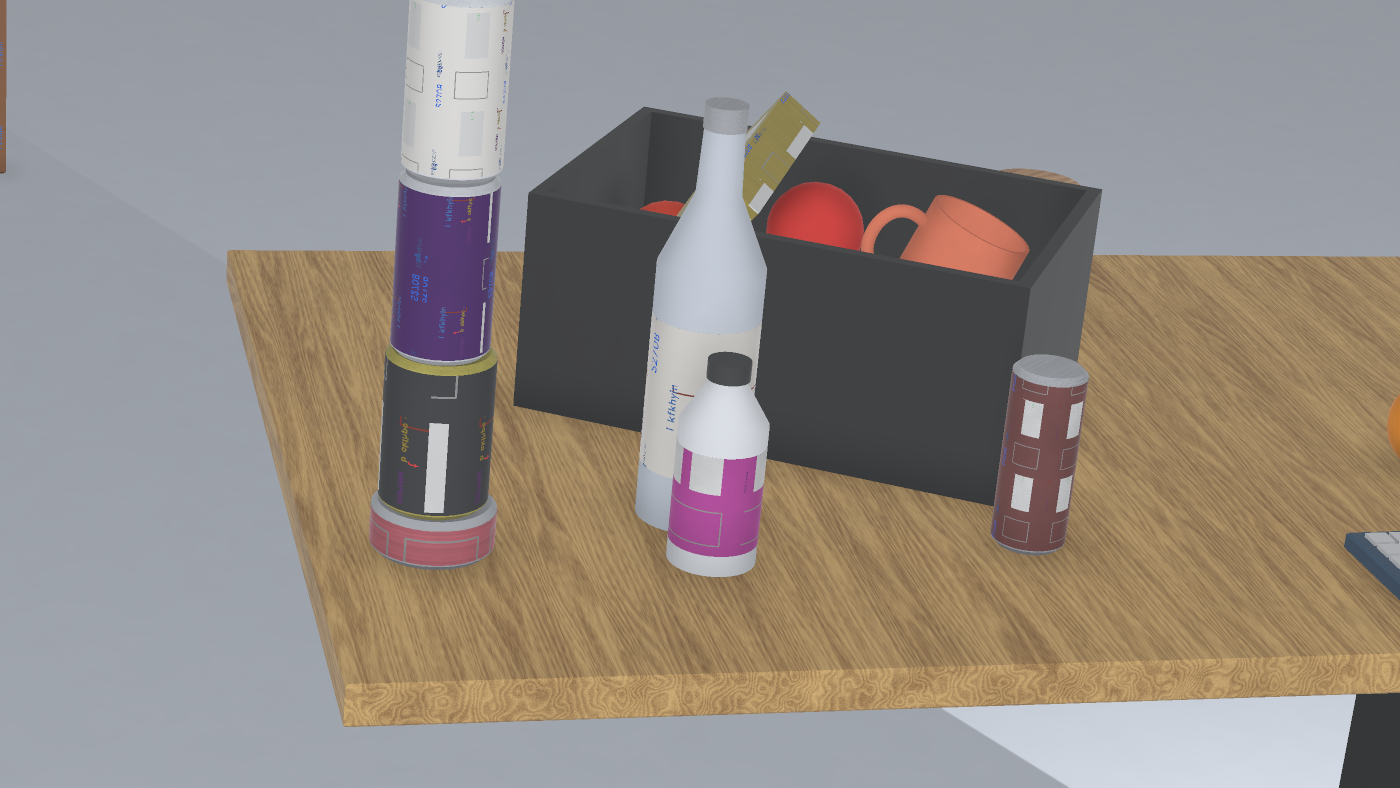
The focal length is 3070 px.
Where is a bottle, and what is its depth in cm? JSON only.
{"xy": [700, 300], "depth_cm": 207.4}
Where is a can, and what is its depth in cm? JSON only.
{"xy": [444, 270], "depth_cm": 196.9}
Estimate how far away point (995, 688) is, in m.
1.995
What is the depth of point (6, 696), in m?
3.412
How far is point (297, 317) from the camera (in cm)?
245.9
